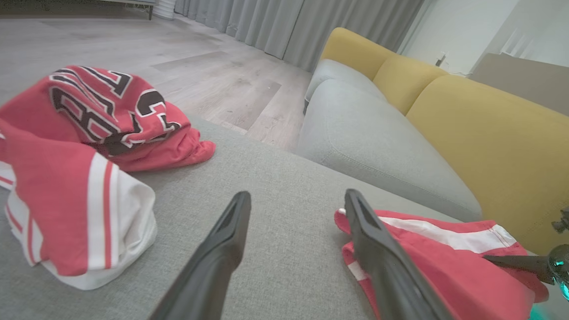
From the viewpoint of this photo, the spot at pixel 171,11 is 290 cm away.
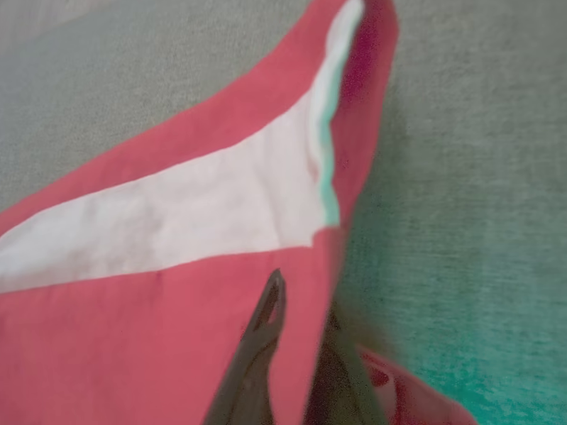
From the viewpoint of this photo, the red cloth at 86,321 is 14 cm away.
